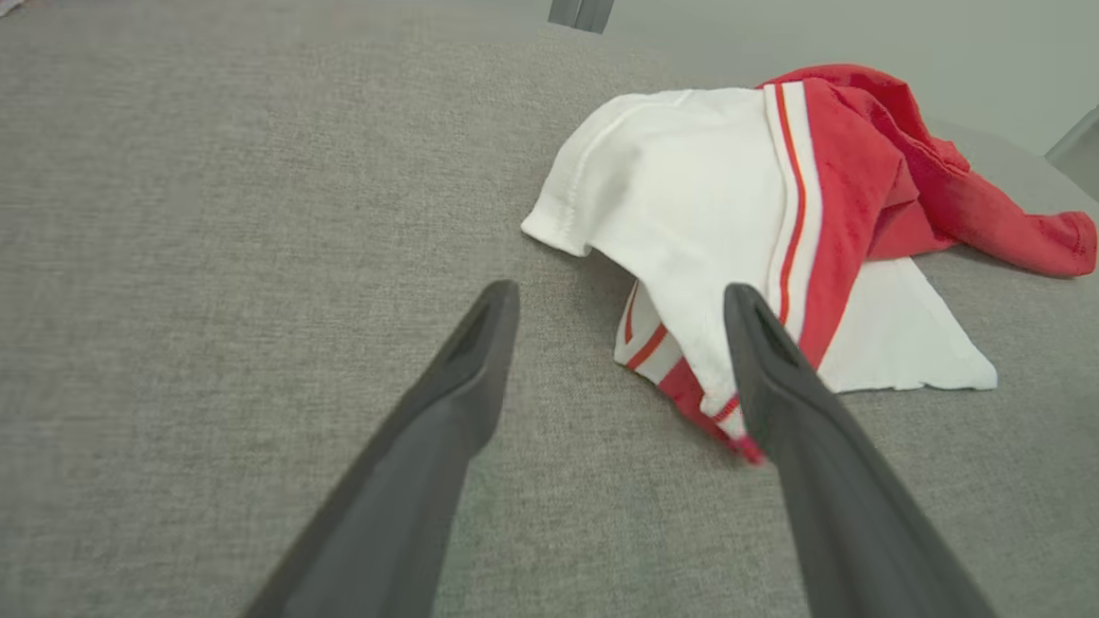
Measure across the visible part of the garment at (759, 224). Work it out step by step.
True size ~ 20.9 cm
Edge pixels: (601, 109), (983, 387)
Size in pixels = sqrt((983 - 601)**2 + (387 - 109)**2) = 472 px
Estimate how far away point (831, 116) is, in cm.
21.6
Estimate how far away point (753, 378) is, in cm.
8.5
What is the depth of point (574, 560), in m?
0.134
